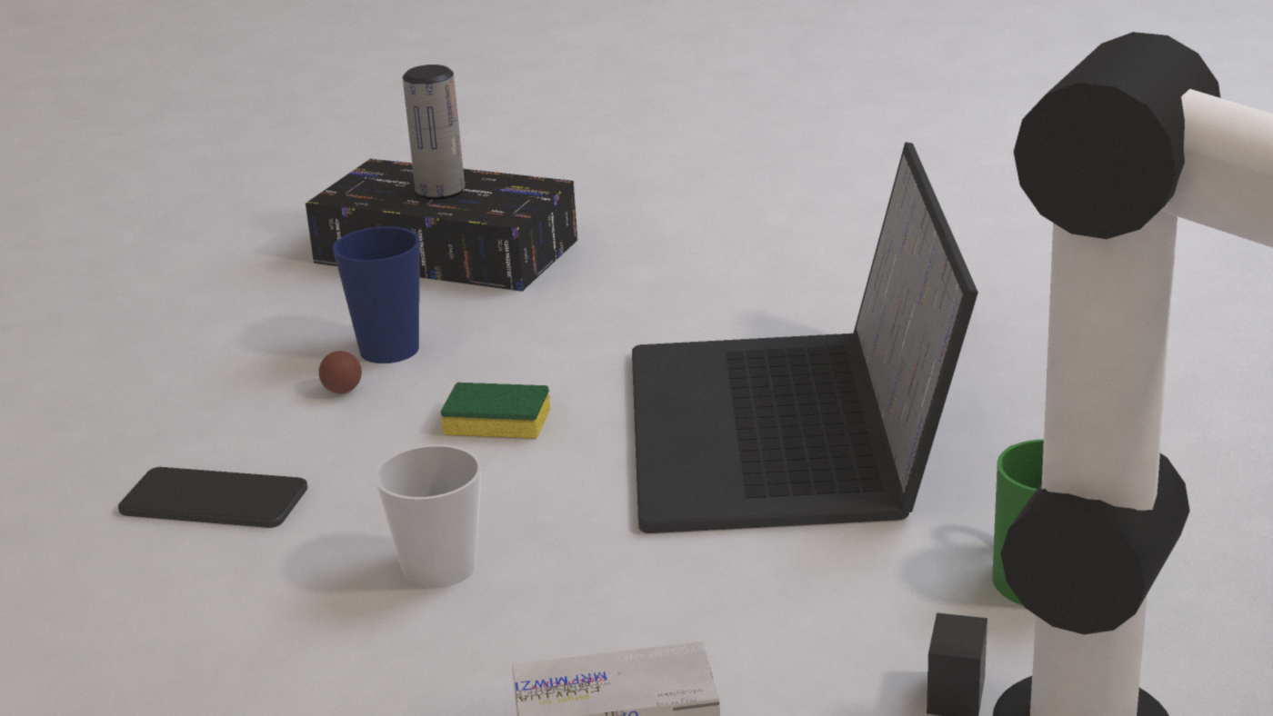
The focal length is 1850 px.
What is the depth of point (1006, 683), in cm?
128.4
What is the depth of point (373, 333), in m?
1.757
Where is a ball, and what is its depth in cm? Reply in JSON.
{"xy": [340, 372], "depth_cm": 169.9}
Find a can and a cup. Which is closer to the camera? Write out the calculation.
Can: pixel (434, 131), depth ≈ 191.5 cm
Cup: pixel (382, 291), depth ≈ 173.0 cm
Compare the depths: 173.0 < 191.5
Closer to the camera: cup
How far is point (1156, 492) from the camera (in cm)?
110.3
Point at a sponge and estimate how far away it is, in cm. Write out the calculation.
Pixel: (496, 410)
Endpoints: (442, 408), (548, 412)
Apparent span = sqrt((548 - 442)^2 + (412 - 408)^2) = 106 px
Physical span ≈ 9.4 cm
Distance from the camera = focal length * physical span / apparent span = 1850 * 9.4 / 106 = 164.1 cm
